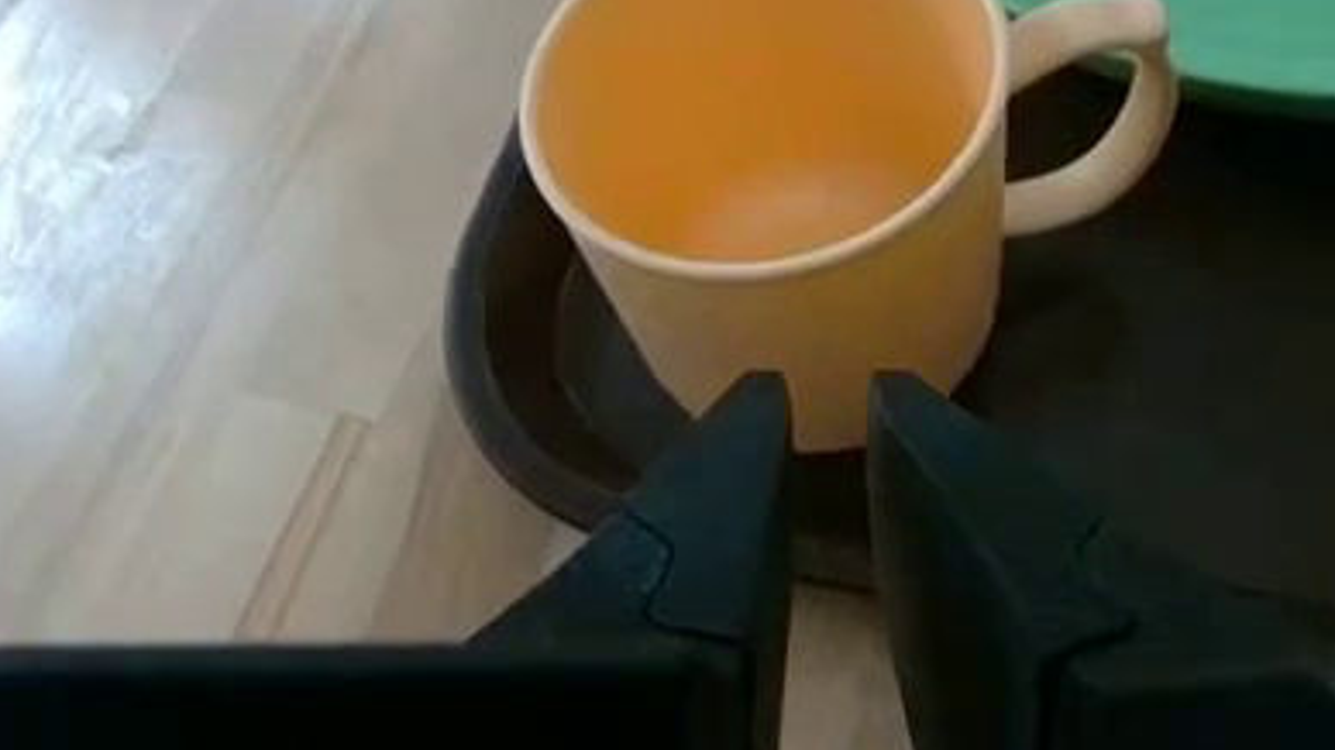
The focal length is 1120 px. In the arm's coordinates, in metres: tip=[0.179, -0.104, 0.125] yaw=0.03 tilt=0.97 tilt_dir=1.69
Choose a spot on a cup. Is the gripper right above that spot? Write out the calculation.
Cup: at (779, 70)
Spot straight below the gripper: (885, 726)
Error right in the picture ≈ -0.011 m
Error up in the picture ≈ 0.122 m
Picture right, in the arm's axes = (cos(yaw), sin(yaw)) = (cos(0.03), sin(0.03)) = (1.000, 0.030)
Picture up, in the arm's axes = (-sin(yaw), cos(yaw)) = (-0.030, 1.000)
Move = error right × picture right + error up × picture up = -0.011 × (1.000, 0.030) + 0.122 × (-0.030, 1.000) = (-0.015, 0.122) m
New position = tip + move = (0.179, -0.104) + (-0.015, 0.122) = (0.164, 0.018) m
Distance to move = √((-0.015)² + 0.122²) = 0.123 m
Lined up (within 0.02 m)? 0.123 ≥ 0.02, so no
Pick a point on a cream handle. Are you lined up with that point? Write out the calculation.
Cream handle: at (1085, 25)
Spot straight below the gripper: (885, 726)
Error right in the picture ≈ 0.048 m
Error up in the picture ≈ 0.104 m
Picture right, in the arm's axes = (cos(yaw), sin(yaw)) = (cos(0.03), sin(0.03)) = (1.000, 0.030)
Picture up, in the arm's axes = (-sin(yaw), cos(yaw)) = (-0.030, 1.000)
Move = error right × picture right + error up × picture up = 0.048 × (1.000, 0.030) + 0.104 × (-0.030, 1.000) = (0.045, 0.105) m
New position = tip + move = (0.179, -0.104) + (0.045, 0.105) = (0.224, 0.001) m
Distance to move = √(0.045² + 0.105²) = 0.114 m
Lined up (within 0.02 m)? 0.114 ≥ 0.02, so no
